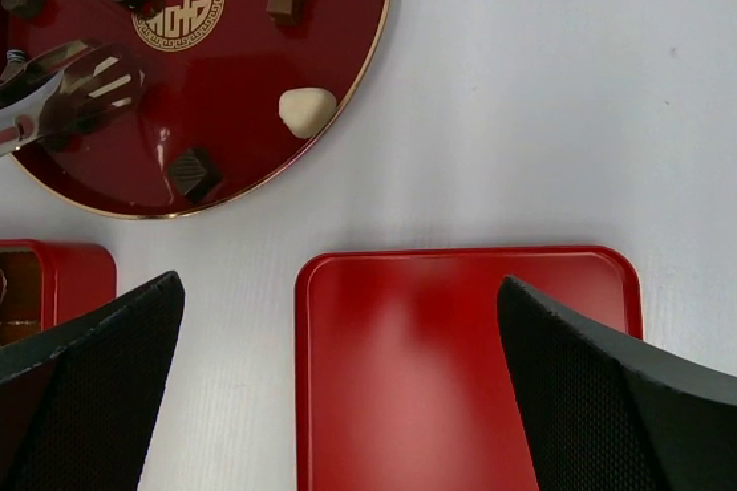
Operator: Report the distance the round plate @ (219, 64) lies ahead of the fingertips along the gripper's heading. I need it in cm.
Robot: 21.3
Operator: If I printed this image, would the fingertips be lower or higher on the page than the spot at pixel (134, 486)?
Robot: higher
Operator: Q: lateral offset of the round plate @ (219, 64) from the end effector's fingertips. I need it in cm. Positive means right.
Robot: -8.1
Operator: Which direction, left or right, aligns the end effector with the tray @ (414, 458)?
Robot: right
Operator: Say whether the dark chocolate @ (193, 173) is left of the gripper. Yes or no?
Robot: yes
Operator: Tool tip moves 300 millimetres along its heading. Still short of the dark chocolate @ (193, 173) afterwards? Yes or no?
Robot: no
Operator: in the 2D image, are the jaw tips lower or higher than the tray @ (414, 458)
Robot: higher
